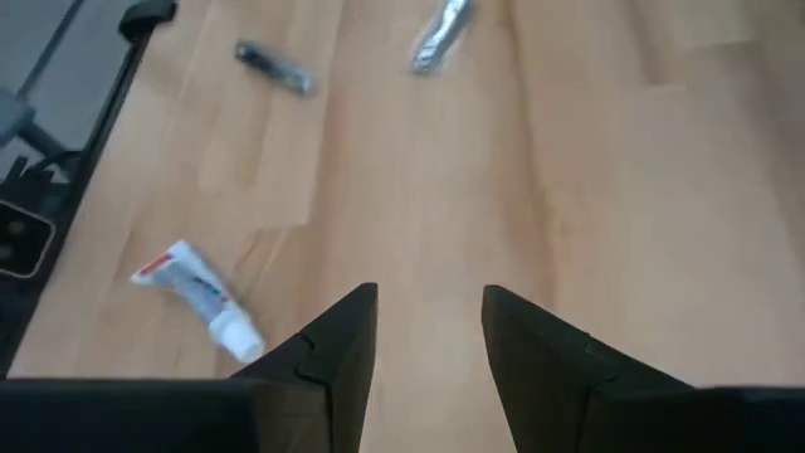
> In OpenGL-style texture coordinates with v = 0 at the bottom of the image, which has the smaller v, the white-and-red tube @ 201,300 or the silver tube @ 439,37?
the white-and-red tube
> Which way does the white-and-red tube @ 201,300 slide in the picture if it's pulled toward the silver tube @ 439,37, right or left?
right
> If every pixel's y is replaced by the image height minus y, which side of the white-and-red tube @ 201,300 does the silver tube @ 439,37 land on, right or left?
right
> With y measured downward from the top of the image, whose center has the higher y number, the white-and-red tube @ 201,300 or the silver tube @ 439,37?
the white-and-red tube
